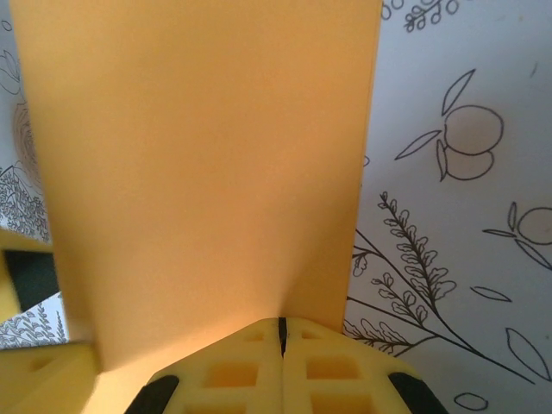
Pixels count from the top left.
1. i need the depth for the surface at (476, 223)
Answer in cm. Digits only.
6.3
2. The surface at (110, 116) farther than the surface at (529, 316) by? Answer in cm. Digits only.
4.1
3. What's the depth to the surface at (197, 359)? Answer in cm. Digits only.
6.9
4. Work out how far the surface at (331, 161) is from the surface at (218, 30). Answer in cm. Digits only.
4.0
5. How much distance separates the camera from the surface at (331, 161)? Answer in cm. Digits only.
7.4
